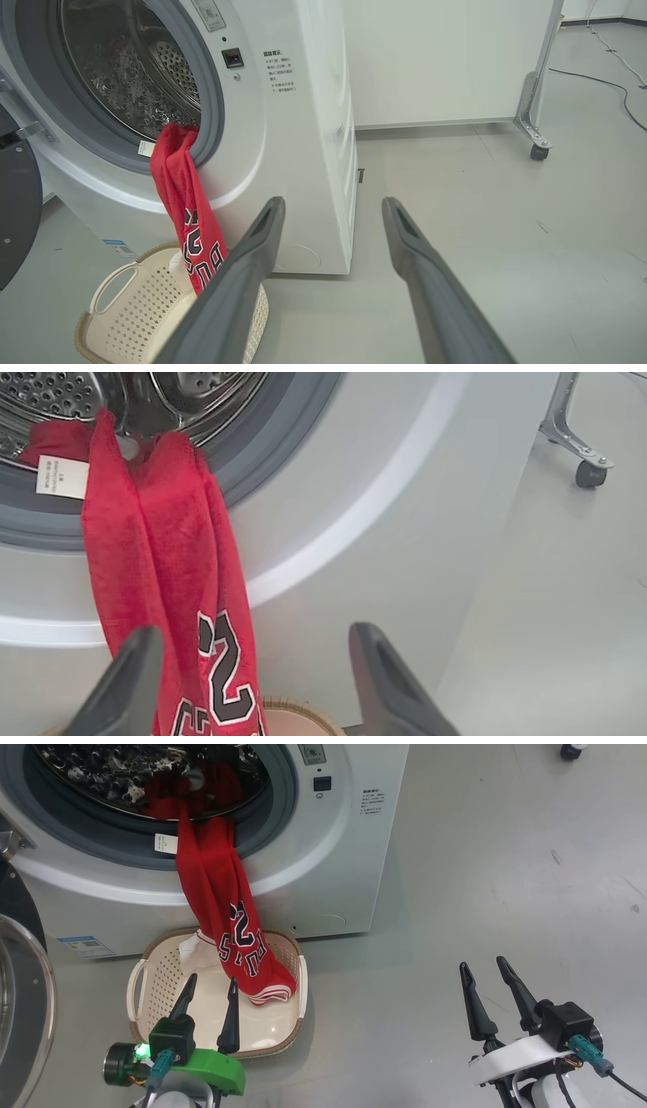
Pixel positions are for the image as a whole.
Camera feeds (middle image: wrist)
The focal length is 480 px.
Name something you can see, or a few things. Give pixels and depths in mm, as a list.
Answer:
- white tag (61, 477): 283 mm

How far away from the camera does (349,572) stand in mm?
362

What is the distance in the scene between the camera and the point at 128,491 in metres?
0.285

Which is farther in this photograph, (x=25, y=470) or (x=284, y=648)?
(x=284, y=648)

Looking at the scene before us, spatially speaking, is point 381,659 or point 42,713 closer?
point 381,659

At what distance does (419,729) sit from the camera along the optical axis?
0.248 feet

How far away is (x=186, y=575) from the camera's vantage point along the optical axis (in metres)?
0.303

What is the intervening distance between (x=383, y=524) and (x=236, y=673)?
0.145 meters

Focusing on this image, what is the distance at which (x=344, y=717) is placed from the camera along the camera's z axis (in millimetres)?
496

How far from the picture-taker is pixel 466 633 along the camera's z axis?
0.690m

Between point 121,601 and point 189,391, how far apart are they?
1.235 feet

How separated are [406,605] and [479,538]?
0.077 meters

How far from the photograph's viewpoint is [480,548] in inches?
15.65

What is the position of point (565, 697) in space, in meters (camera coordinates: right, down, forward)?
(0.294, 0.178, 0.622)

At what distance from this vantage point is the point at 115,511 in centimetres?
28.1

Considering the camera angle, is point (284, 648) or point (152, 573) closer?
point (152, 573)

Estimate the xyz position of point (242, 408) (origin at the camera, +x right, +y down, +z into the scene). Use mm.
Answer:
(-53, -93, 310)

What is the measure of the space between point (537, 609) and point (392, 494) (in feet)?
1.665
